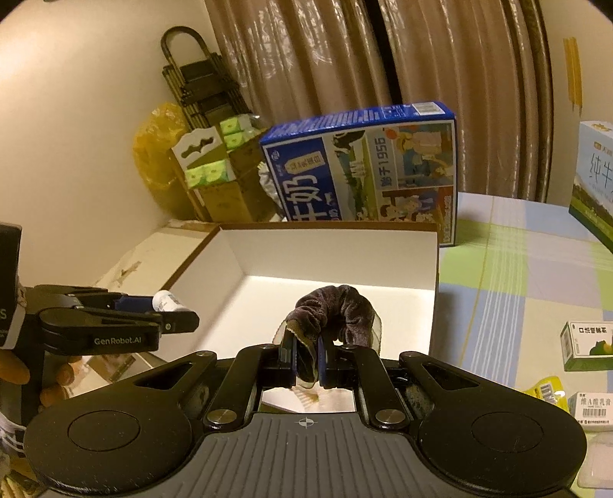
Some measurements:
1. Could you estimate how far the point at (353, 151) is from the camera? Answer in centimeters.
around 37.5 cm
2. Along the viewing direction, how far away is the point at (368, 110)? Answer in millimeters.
around 393 mm
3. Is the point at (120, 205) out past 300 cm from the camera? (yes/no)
no
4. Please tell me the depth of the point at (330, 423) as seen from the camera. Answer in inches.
around 2.2 in
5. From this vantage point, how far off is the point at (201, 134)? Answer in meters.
around 1.413 m
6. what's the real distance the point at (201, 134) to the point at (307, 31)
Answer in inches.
around 33.2 in
